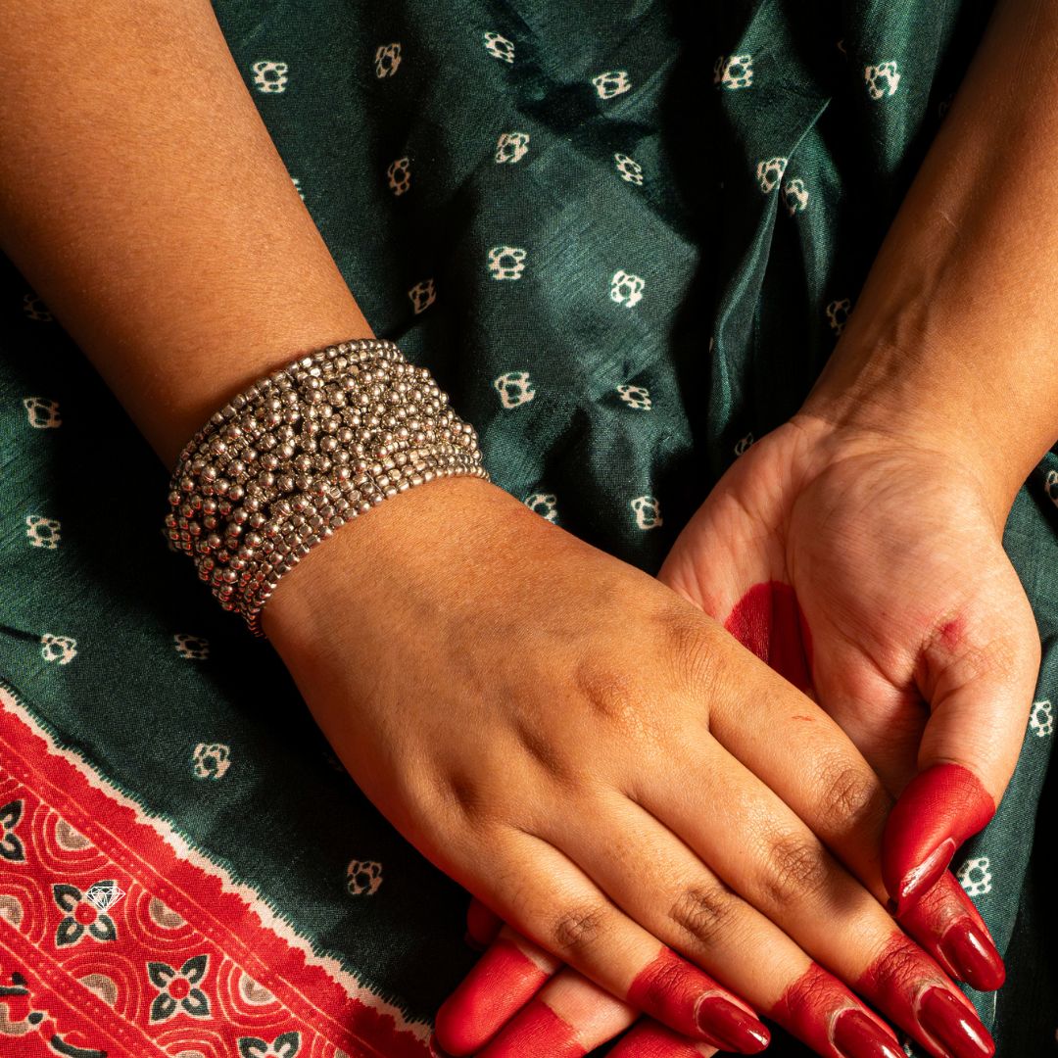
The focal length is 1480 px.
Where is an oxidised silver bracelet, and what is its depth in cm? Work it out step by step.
Position in the image: (308, 462)
Endpoints: (181, 548), (432, 380)
Size in pixels = √((432 − 181)² + (548 − 380)²) = 302 px
Real size ≈ 6.8 cm
Depth = focal length × real size / size in pixels = 1480 × 6.8 / 302 = 33.3 cm
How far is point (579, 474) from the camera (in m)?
0.365
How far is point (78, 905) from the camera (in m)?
0.319
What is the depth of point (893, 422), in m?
0.367
